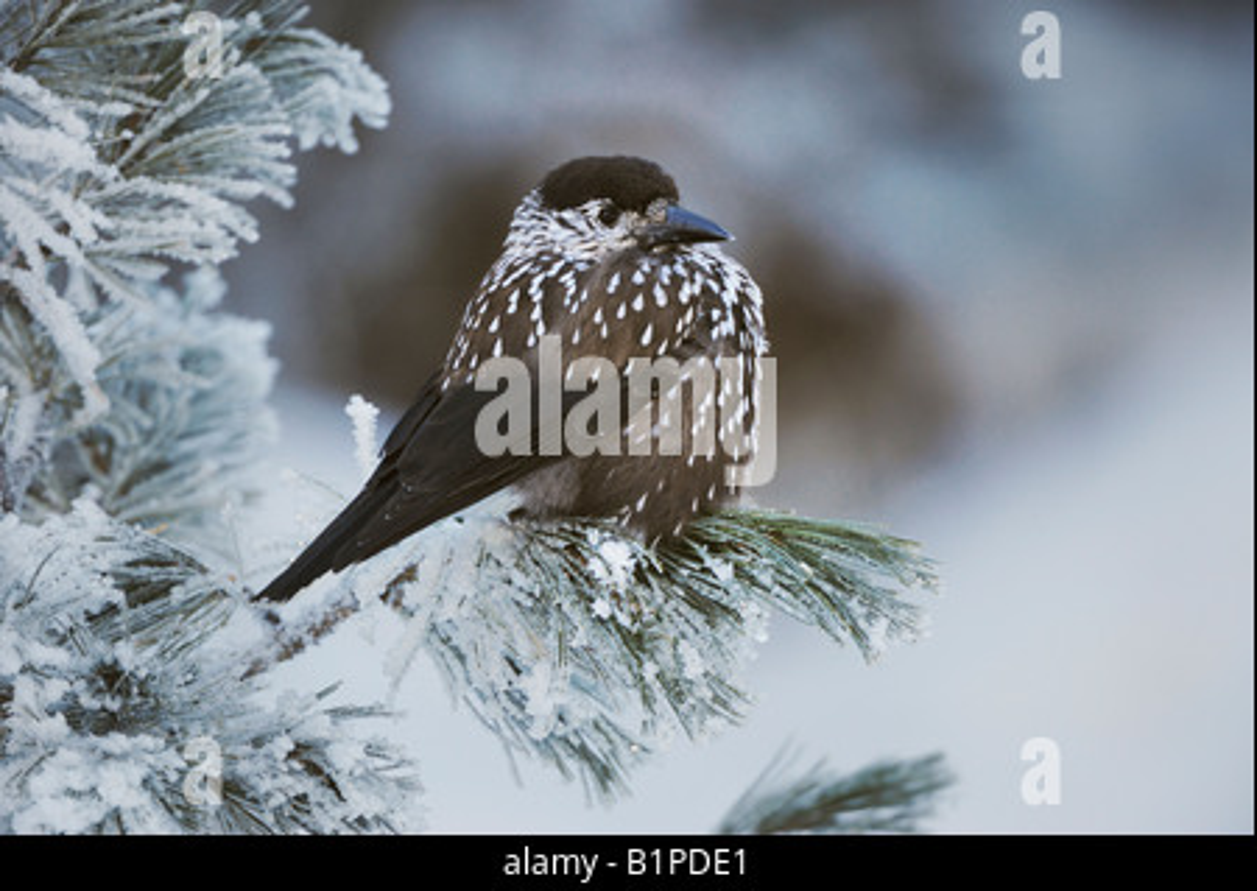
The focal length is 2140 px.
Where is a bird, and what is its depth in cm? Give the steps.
Position in the image: (601, 311)
Opposite edges: (272, 601), (724, 233)
Span in pixels = √((724 - 272)² + (601 - 233)²) = 583 px
Real span ≈ 29.0 cm
Distance = focal length × real span / span in pixels = 2140 × 29.0 / 583 = 106.4 cm
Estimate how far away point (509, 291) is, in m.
1.08
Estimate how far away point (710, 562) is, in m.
0.93
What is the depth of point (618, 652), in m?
0.90
